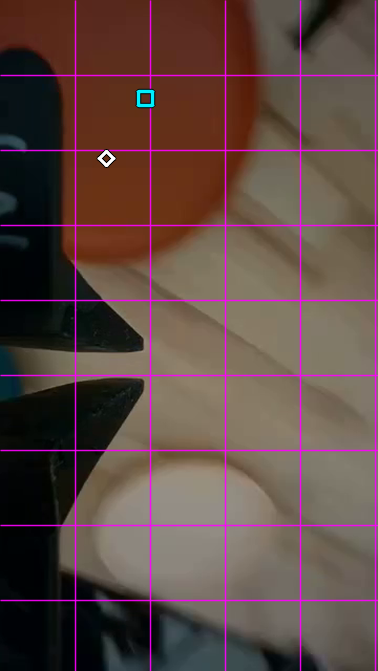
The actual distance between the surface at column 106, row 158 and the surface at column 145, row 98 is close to 1.7 inches.
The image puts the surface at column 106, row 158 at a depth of 8.8 inches.
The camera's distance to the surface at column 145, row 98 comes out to 8.3 inches.
